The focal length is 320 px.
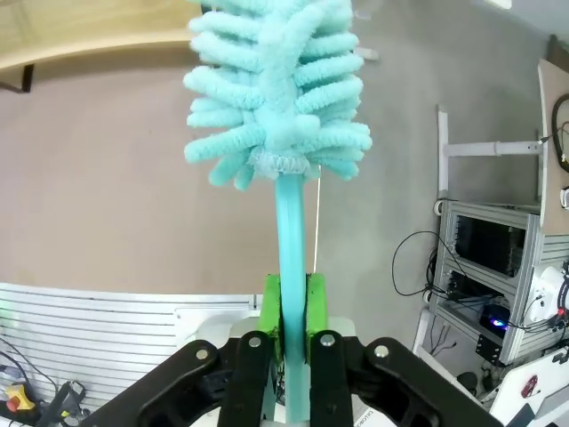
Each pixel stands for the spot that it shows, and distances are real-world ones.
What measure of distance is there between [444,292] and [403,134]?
32.83 inches

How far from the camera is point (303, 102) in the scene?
0.321ft

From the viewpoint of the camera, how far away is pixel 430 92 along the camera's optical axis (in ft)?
4.926

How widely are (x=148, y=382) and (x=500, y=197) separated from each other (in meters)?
2.135

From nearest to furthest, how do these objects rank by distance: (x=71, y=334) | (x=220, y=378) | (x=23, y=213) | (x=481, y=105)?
(x=220, y=378) → (x=23, y=213) → (x=71, y=334) → (x=481, y=105)

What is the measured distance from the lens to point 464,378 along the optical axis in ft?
6.022

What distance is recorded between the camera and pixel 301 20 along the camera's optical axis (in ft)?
0.290

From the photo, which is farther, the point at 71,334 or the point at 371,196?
the point at 371,196

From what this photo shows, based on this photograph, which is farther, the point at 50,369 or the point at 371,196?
the point at 371,196

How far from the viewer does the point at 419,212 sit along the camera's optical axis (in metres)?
1.585

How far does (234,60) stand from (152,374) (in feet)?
0.348

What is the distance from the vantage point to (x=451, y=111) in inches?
60.39

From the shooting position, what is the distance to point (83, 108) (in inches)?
19.06

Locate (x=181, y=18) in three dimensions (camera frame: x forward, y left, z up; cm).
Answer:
(34.7, 13.2, 26.1)

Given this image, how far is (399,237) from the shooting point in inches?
62.51

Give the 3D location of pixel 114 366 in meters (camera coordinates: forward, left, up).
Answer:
(0.711, 0.452, -0.394)

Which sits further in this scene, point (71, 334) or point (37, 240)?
point (71, 334)

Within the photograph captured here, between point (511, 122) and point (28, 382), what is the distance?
105.55 inches

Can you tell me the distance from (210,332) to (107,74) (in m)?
0.569

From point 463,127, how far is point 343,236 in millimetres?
937

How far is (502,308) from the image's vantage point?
149.8cm

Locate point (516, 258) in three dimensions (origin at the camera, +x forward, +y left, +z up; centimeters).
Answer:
(148.3, -132.8, -22.8)

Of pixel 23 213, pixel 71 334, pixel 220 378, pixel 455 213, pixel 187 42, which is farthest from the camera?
pixel 455 213
